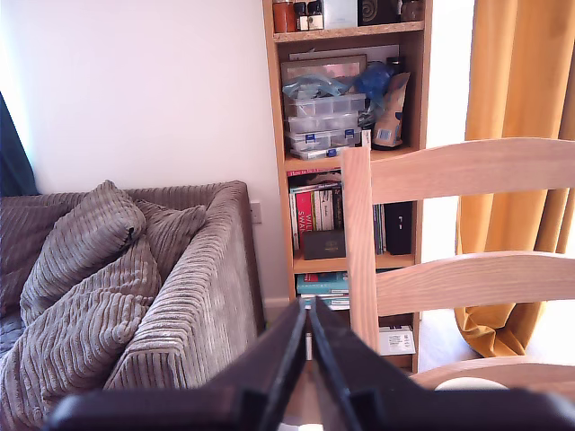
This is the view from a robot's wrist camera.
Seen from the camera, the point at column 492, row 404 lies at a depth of 5.4 centimetres.
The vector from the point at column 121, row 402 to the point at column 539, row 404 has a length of 5.6 centimetres.
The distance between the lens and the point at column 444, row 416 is 5.3 centimetres.
